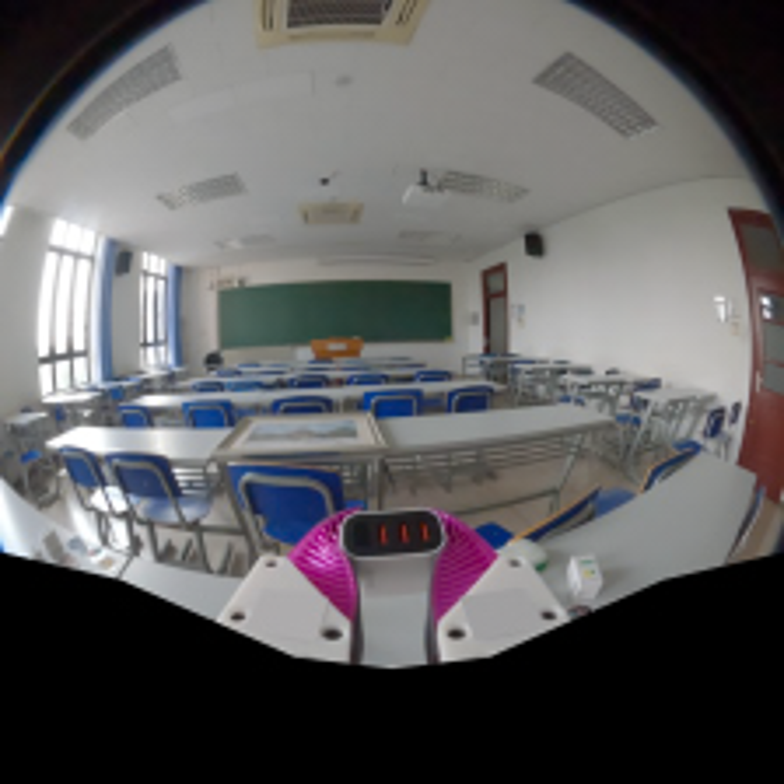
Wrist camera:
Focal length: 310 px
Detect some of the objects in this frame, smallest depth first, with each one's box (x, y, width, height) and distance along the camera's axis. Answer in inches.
- white small box: [567, 553, 35, 49], 12.8 in
- blue chair: [476, 486, 122, 64], 22.5 in
- blue chair: [105, 452, 109, 118], 33.3 in
- blue chair: [228, 462, 136, 88], 33.6 in
- blue chair: [270, 396, 62, 17], 66.7 in
- blue chair: [182, 399, 56, 28], 68.5 in
- blue chair: [360, 388, 64, 32], 75.3 in
- blue chair: [444, 385, 50, 28], 79.8 in
- black wall speaker: [525, 231, 17, 25], 176.9 in
- wooden podium: [312, 336, 52, 24], 223.1 in
- brown door: [483, 262, 25, 92], 246.6 in
- green chalkboard: [220, 280, 232, 70], 270.1 in

